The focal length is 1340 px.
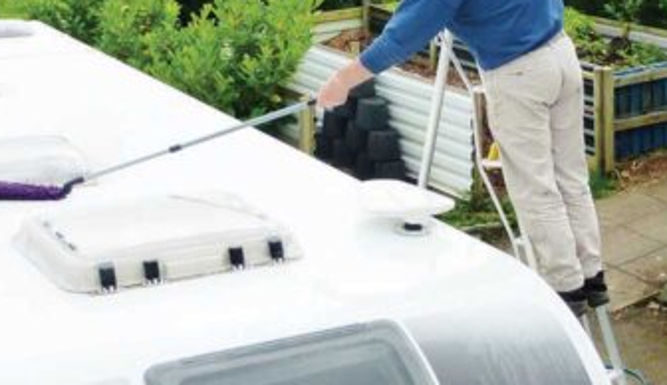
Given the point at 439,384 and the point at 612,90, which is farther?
the point at 612,90

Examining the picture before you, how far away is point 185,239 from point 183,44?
7817mm

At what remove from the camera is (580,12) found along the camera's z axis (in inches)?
510

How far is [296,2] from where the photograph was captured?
459 inches

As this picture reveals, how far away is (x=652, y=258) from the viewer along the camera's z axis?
31.0ft

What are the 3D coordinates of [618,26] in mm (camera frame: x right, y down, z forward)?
(2646, -1538, 12271)

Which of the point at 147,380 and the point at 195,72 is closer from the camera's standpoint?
the point at 147,380

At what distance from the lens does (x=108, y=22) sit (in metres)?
11.4

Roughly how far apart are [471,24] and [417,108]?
494 centimetres

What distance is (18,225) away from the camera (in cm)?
389

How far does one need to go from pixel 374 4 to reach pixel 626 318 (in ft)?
19.3

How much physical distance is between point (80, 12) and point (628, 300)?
593 centimetres

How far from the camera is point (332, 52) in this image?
11542 millimetres

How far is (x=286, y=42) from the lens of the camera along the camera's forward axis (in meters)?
11.2

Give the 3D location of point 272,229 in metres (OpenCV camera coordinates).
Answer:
(-0.16, 0.10, 3.60)

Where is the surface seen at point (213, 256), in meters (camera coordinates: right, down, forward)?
(-0.31, 0.17, 3.49)

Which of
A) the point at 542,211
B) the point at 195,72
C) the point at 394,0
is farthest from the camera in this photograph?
the point at 394,0

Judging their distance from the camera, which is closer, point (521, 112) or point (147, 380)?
point (147, 380)

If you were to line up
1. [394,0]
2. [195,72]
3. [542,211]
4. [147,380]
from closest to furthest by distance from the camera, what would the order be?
[147,380] < [542,211] < [195,72] < [394,0]

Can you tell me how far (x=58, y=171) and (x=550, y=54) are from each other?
2263 mm

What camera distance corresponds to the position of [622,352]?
26.7 ft

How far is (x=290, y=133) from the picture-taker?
10846 millimetres

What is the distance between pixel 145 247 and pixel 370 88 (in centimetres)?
757
